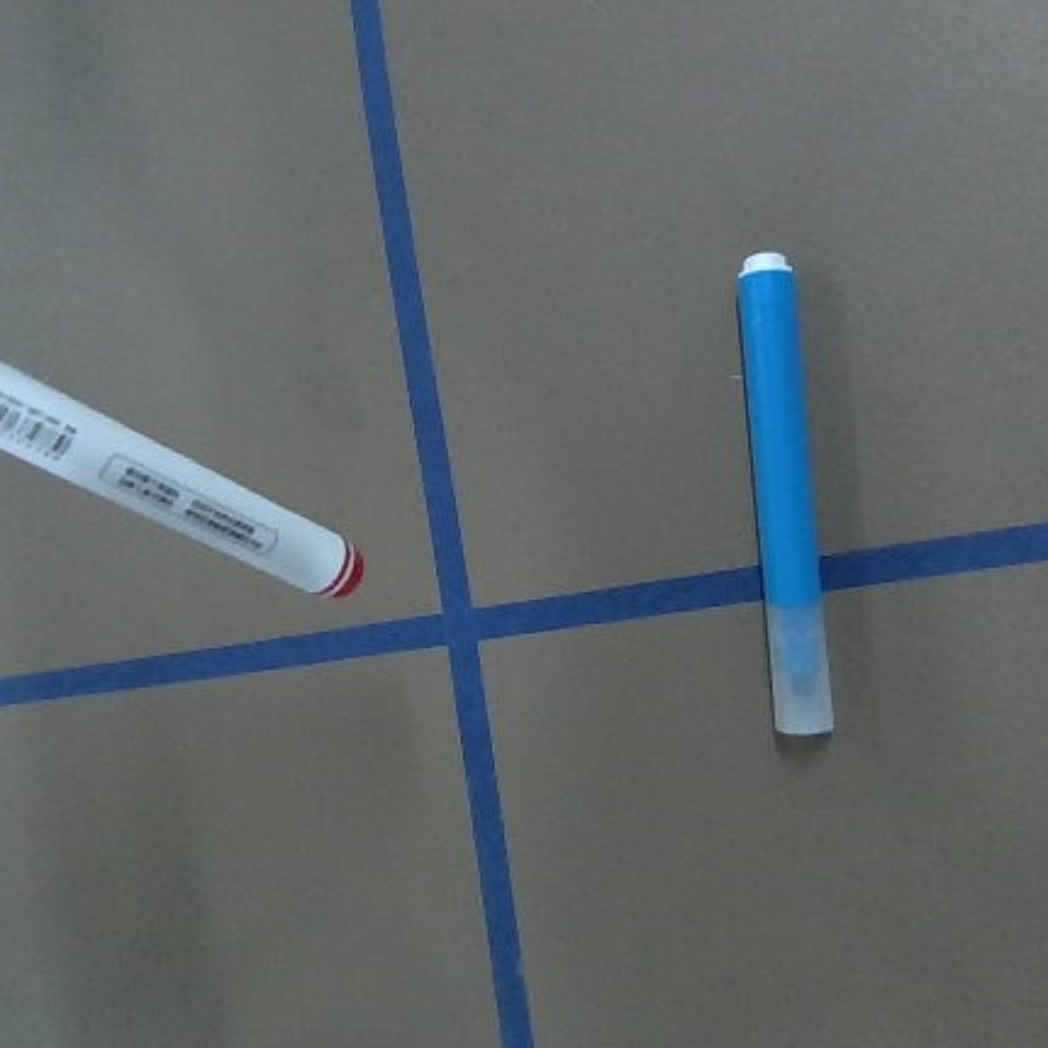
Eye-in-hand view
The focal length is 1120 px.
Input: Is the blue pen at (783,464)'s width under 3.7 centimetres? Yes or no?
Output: yes
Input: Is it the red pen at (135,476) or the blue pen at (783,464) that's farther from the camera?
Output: It's the blue pen.
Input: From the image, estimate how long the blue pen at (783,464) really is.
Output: Somewhere around 13.4 centimetres.
